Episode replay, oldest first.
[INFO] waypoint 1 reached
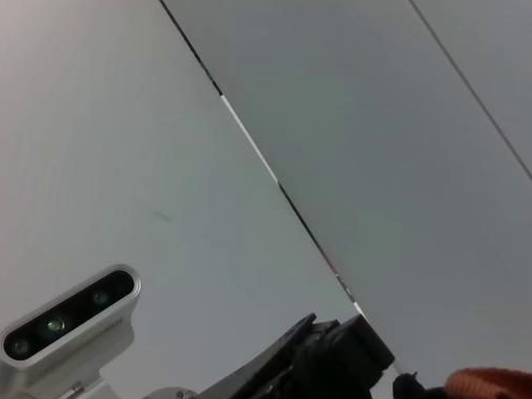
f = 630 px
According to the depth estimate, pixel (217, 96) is 86.6 centimeters from the camera.
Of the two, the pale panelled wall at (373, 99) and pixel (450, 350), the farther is pixel (450, 350).
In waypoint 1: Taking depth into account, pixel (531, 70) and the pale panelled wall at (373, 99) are 18.3 centimeters apart.
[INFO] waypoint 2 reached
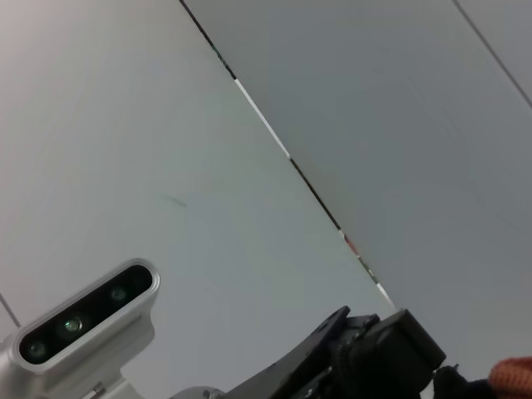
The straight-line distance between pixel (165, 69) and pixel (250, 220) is 22.9 centimeters.
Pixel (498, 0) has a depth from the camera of 47.1 centimeters.
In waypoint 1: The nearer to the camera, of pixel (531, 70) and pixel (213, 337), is pixel (531, 70).
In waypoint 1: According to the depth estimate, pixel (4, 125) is 79.1 centimeters from the camera.
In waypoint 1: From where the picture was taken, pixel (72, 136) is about 80.8 centimeters away.
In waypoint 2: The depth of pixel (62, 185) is 77.9 centimeters.
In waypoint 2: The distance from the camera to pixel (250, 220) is 81.8 centimeters.
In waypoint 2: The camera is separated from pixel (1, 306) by 74.0 centimeters.
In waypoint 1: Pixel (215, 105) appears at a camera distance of 86.2 centimeters.
